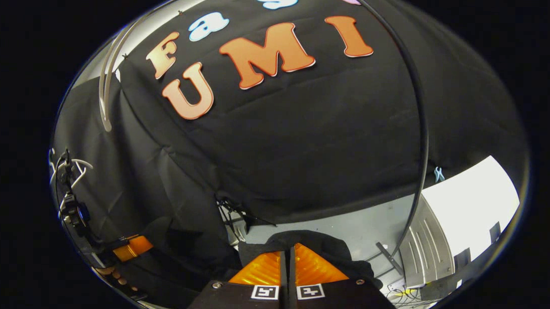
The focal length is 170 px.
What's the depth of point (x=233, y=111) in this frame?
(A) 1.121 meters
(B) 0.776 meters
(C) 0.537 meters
B
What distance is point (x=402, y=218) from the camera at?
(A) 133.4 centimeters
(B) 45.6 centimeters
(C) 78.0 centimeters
C
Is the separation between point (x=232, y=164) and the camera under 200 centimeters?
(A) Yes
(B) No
A
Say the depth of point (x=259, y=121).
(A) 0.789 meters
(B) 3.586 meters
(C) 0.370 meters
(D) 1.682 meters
A
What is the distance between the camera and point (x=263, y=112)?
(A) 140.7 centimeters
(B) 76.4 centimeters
B
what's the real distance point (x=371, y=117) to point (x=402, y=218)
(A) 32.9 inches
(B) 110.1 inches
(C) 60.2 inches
A
